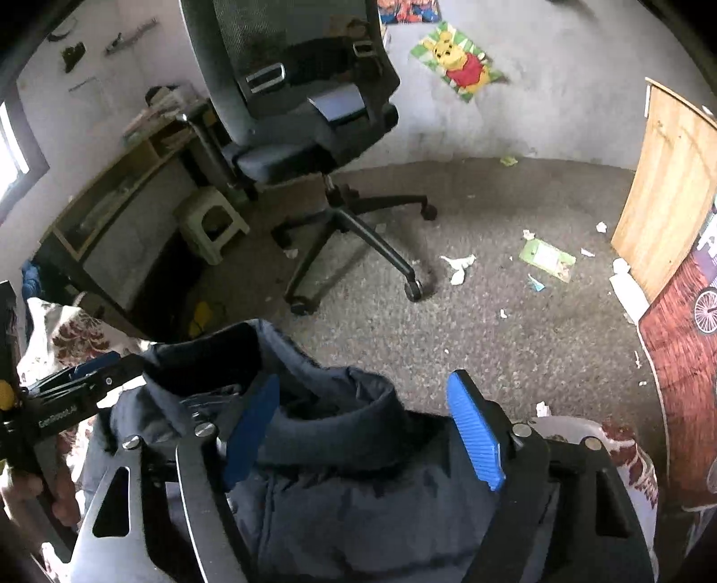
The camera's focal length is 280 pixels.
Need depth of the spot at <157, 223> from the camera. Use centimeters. Approx. 112.1 cm.
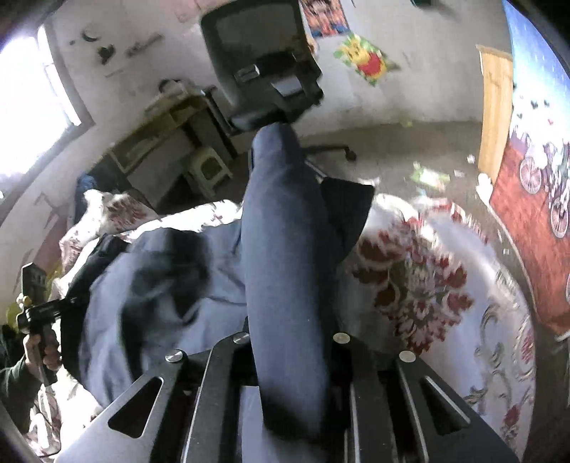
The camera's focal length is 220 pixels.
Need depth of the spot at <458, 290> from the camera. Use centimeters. Approx. 18.5 cm.
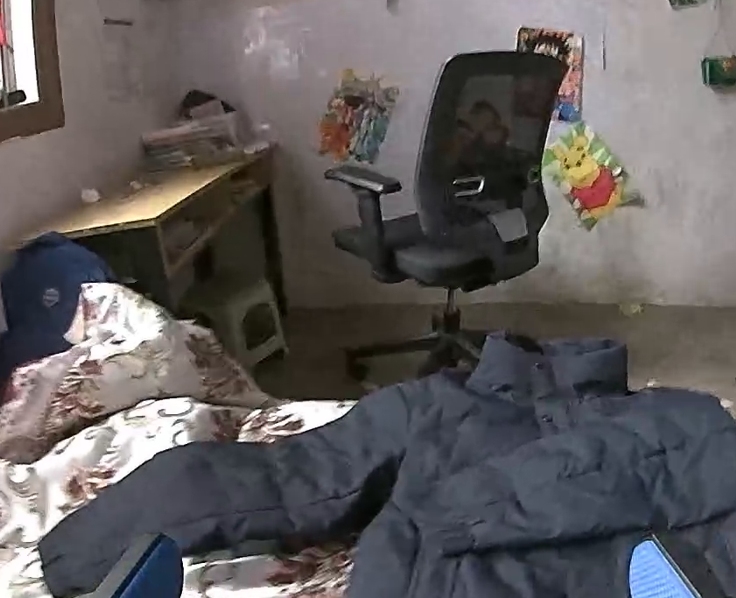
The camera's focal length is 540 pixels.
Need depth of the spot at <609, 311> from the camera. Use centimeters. Approx. 213.4 cm.
